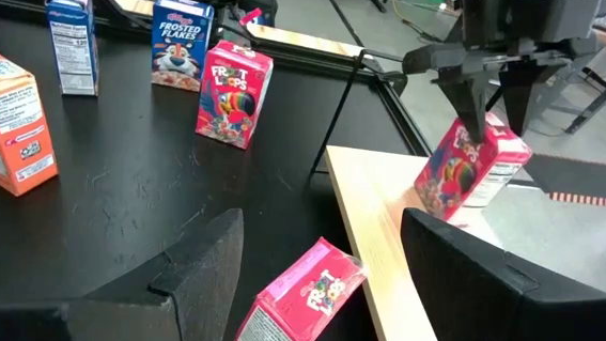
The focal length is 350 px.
I'd like the distance from the camera to the red cereal box at (469,170). Give it in centimeters. A rough figure will do.
Answer: 38
How far into the scene is the surface at (284,256), counting from the camera (centimeters)? A rough figure will do.
Answer: 38
I'd like the distance from the camera to the surface at (236,228). Give it in centimeters. A rough figure will do.
Answer: 10
Seen from the camera, which is farther off, the surface at (420,111) or the surface at (294,279)?
Answer: surface at (420,111)
